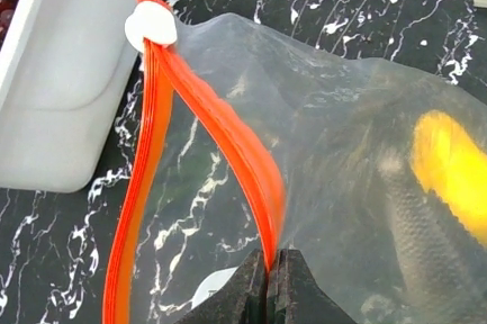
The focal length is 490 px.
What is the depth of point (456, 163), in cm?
33.9
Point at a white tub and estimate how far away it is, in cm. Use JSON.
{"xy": [62, 96], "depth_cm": 43.1}
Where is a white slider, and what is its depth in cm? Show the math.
Position in the image: (151, 26)
Opposite edges: (125, 32), (175, 18)
Span in pixels = √((175 − 125)² + (32 − 18)²) = 52 px
Physical span ≈ 1.8 cm
Distance from the camera = focal length × physical span ÷ span in pixels = 490 × 1.8 ÷ 52 = 17.0 cm
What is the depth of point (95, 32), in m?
0.440
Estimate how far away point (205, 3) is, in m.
0.484
